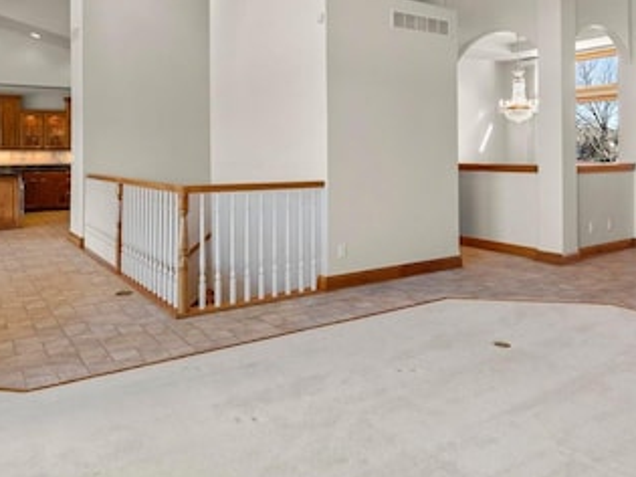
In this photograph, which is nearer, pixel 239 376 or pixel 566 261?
pixel 239 376

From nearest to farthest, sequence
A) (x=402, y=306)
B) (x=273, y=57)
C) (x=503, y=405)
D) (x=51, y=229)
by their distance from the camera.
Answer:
(x=503, y=405), (x=402, y=306), (x=273, y=57), (x=51, y=229)

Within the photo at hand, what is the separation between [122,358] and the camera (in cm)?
352

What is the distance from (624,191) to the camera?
271 inches

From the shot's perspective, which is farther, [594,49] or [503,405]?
[594,49]

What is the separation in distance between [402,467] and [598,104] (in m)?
11.0

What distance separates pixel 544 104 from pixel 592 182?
1.19 meters

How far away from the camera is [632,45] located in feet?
21.8

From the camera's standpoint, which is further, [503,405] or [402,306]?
[402,306]

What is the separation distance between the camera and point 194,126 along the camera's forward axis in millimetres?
8680

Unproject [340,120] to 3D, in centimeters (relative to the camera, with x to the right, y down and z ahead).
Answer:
(21, -108, 495)

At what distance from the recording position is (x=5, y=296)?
5.08 meters

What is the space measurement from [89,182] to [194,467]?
5.83 m

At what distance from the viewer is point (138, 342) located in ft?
12.5

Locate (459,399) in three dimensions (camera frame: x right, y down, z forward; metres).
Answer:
(0.71, 0.78, 2.85)

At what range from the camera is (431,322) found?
161 inches

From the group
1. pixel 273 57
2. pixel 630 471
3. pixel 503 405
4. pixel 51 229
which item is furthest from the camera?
pixel 51 229

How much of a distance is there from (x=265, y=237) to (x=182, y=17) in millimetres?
4795

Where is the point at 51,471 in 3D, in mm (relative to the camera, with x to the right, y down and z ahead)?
(-1010, 875, 2313)

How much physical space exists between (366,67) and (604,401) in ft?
11.3

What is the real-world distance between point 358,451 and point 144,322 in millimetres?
2350

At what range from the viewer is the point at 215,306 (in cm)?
447

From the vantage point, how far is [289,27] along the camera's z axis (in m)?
5.28
